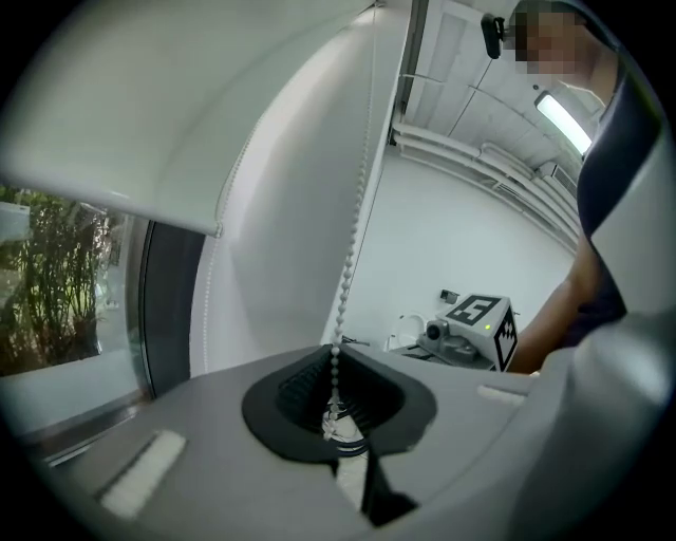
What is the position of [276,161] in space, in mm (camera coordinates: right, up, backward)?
(-86, 161, -208)

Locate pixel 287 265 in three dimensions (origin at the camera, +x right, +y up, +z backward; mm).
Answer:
(-58, 2, -198)

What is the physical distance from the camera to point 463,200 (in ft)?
5.294

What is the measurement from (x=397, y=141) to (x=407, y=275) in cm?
154.8

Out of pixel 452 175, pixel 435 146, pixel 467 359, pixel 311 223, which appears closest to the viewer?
pixel 467 359

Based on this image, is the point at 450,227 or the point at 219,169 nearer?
the point at 219,169

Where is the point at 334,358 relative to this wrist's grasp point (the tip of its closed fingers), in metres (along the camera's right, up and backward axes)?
(-0.007, -0.006, 0.014)

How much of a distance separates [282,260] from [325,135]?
7.57 inches

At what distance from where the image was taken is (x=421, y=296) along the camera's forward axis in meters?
1.608

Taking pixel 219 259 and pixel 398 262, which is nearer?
pixel 219 259

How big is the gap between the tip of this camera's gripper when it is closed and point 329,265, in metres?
0.096

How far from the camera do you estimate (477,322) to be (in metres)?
0.118

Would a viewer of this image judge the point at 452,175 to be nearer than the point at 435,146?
No

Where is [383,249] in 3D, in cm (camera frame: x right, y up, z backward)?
(55.5, 19.3, -169.5)

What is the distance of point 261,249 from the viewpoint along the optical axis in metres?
0.205

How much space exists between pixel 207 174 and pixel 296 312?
250 mm

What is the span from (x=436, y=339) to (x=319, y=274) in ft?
0.511

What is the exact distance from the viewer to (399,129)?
4.236 feet

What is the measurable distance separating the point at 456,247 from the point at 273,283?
2.095 metres

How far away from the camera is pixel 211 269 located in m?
0.219

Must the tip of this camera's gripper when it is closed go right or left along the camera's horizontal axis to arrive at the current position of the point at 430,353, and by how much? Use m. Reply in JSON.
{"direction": "right", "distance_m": 0.100}

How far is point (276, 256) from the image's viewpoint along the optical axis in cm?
20.1

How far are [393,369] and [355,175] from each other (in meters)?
0.201

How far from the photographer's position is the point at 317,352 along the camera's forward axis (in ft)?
0.303

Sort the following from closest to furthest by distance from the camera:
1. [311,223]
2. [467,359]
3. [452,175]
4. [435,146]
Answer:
[467,359]
[311,223]
[435,146]
[452,175]

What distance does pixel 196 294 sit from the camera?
222 millimetres

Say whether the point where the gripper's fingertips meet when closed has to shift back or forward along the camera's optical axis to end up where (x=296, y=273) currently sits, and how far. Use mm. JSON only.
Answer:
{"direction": "forward", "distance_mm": 85}
